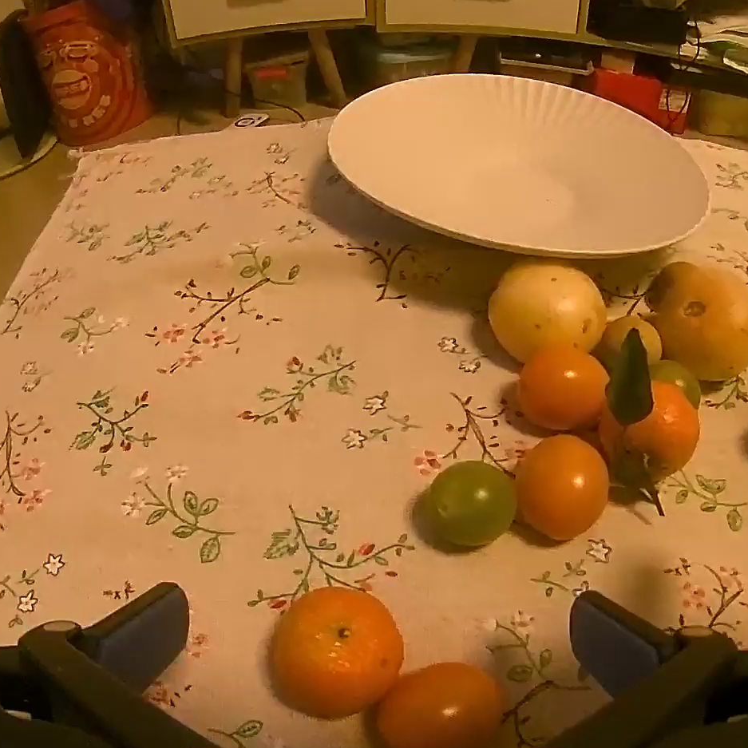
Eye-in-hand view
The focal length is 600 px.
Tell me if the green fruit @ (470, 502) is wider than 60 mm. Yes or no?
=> No
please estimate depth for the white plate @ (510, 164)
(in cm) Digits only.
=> 33
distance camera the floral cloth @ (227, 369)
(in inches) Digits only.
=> 10
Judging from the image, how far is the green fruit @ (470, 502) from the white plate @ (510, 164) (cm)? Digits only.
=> 25
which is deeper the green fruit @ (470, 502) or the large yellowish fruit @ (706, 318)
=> large yellowish fruit
